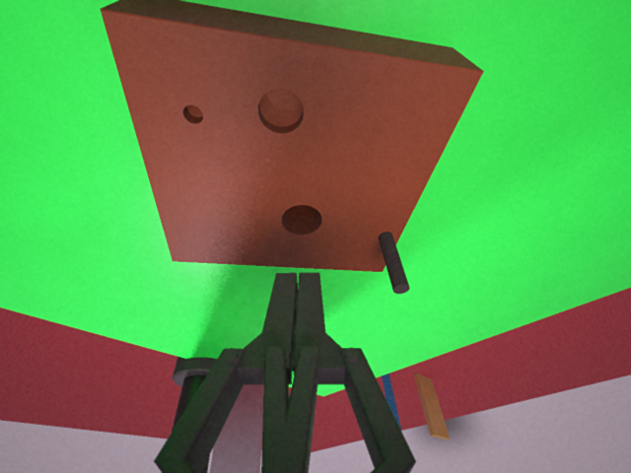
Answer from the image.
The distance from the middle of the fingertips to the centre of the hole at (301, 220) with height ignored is 2.7 cm.
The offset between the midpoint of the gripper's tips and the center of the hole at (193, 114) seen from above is 7.0 cm.
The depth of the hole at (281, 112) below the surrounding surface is 0.8 cm.
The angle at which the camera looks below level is 44°.
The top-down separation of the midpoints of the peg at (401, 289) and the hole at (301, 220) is 6.5 cm.
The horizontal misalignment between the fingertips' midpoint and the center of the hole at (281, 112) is 4.9 cm.
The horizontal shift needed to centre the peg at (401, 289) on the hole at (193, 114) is 15.0 cm.
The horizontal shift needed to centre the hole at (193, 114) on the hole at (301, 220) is 9.3 cm.
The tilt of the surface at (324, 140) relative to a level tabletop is 0°.
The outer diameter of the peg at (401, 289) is 1.1 cm.
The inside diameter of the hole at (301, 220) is 2.8 cm.
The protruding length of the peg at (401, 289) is 4.7 cm.
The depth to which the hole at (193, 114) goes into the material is 0.8 cm.
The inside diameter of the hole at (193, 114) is 1.0 cm.
